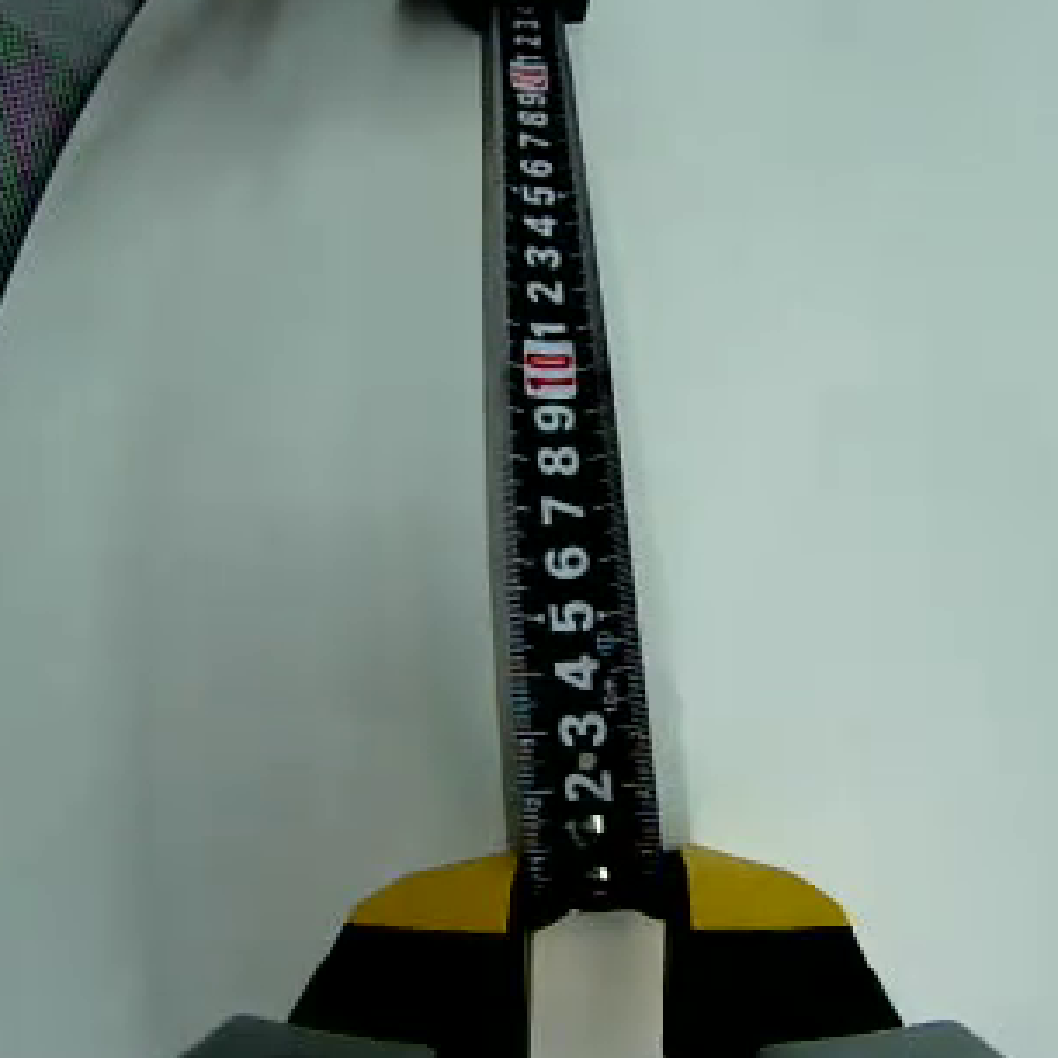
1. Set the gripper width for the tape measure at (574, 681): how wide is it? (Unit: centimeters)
Probably around 2.2 centimeters.
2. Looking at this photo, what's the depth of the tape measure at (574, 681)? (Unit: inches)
Estimated at 4.6 inches.
